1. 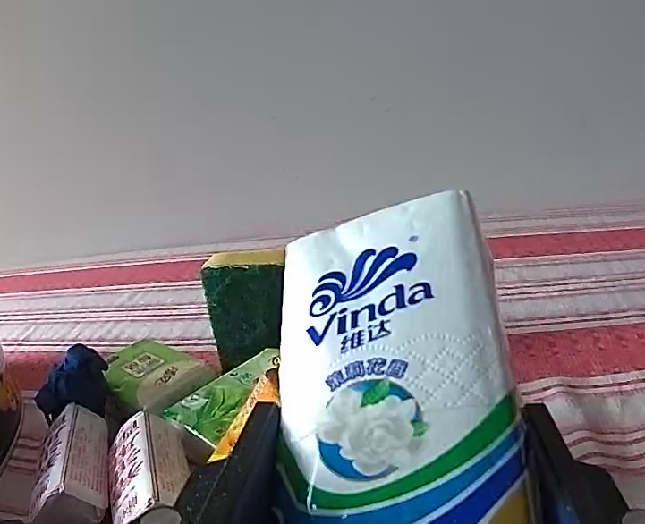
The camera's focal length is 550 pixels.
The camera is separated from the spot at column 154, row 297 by 16.9 inches.
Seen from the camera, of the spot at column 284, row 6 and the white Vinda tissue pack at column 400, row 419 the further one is the spot at column 284, row 6.
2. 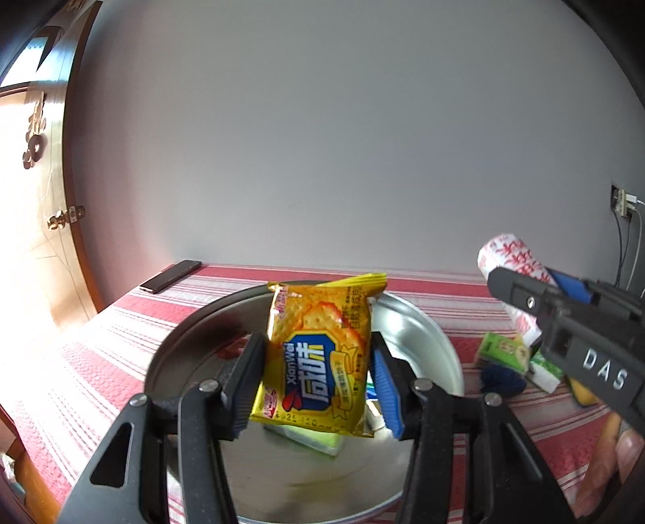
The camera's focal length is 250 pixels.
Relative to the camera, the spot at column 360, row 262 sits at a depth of 19.1 inches.
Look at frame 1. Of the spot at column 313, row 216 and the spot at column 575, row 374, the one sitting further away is the spot at column 313, row 216.
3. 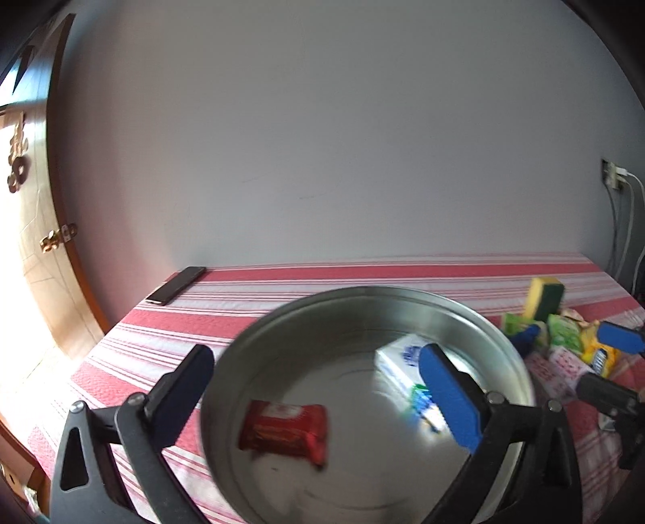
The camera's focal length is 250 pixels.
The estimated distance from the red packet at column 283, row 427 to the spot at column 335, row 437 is 1.8 inches.
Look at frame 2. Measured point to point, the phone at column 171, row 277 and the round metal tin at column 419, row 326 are 18.9 inches apart.
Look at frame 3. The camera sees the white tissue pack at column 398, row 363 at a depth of 8.0 inches.
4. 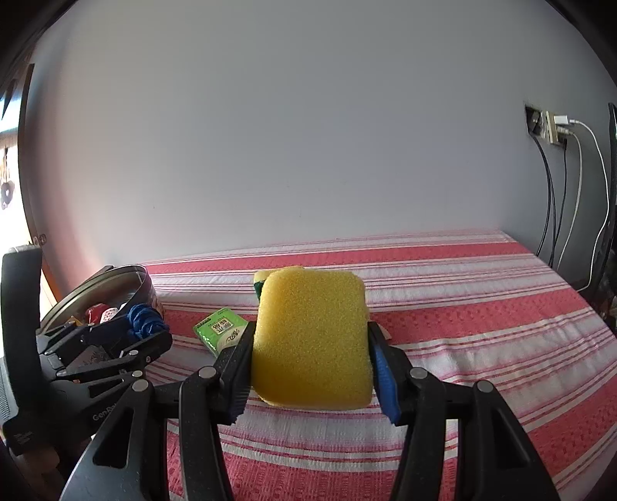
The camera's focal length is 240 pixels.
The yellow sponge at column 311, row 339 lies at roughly 3.9 inches from the camera.
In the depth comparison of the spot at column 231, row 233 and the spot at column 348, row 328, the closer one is the spot at column 348, row 328.
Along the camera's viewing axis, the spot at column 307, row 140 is 14.6 inches out.
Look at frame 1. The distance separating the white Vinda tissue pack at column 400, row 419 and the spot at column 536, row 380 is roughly 7.5 inches.
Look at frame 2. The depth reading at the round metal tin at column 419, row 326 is 8.8 inches.
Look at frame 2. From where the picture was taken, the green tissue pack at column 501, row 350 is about 8.0 inches away.
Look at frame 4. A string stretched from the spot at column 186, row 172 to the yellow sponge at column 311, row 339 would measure 18.2 inches.
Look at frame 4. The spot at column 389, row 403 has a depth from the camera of 2.8 inches.
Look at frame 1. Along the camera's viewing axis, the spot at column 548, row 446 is 3.4 inches out.
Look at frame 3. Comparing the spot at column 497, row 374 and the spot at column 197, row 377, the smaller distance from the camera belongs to the spot at column 197, row 377.
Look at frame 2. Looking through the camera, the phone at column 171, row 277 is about 18.4 inches away.
